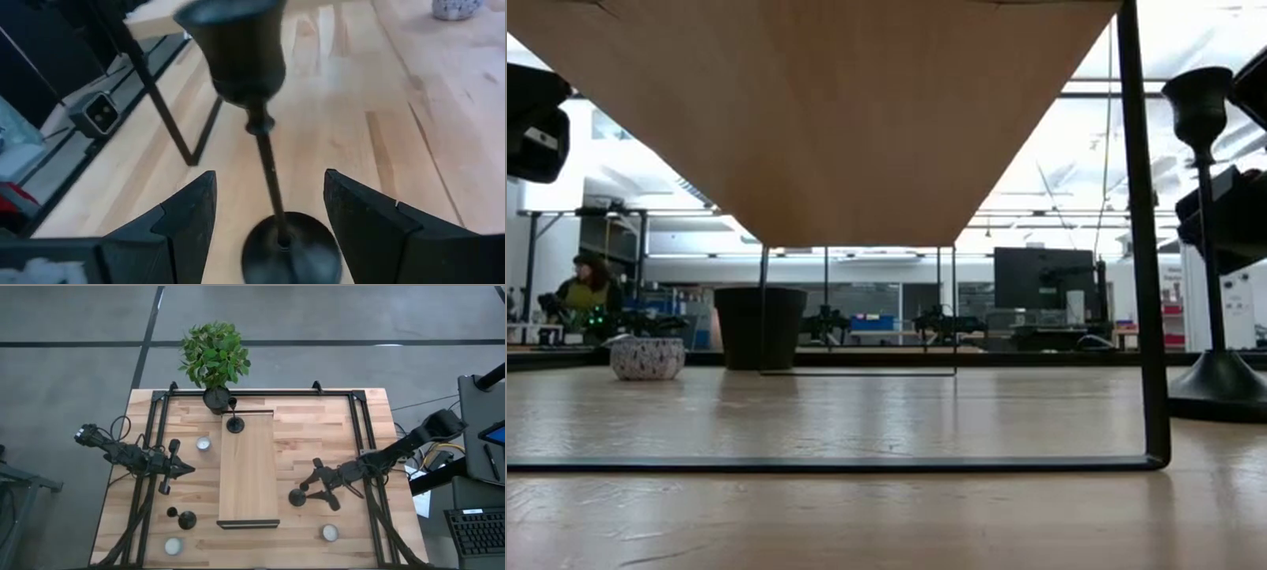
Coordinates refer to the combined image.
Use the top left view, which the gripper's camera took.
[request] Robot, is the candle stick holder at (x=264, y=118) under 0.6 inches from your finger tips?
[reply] no
